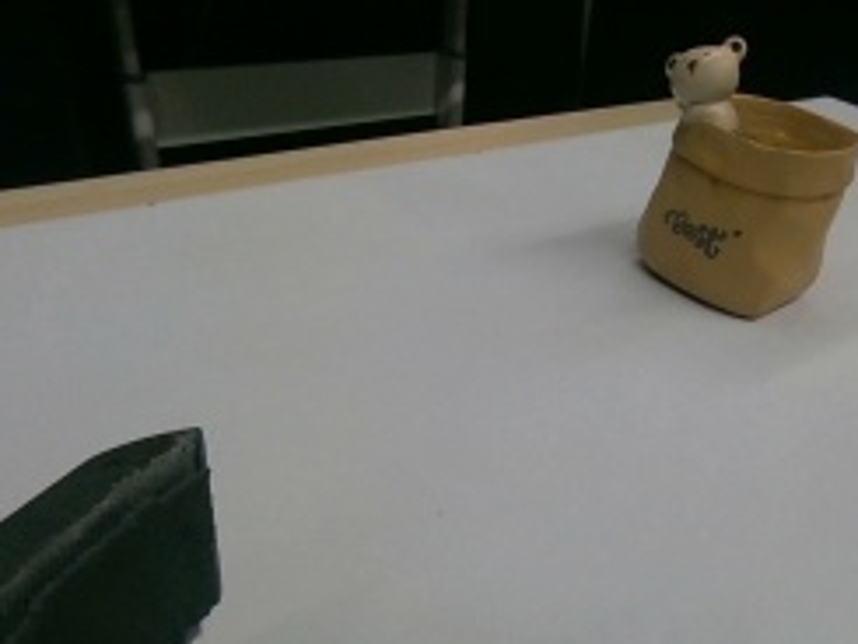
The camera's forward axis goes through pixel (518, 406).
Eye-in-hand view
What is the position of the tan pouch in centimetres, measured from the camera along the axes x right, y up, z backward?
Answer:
9.4, 8.7, -31.1
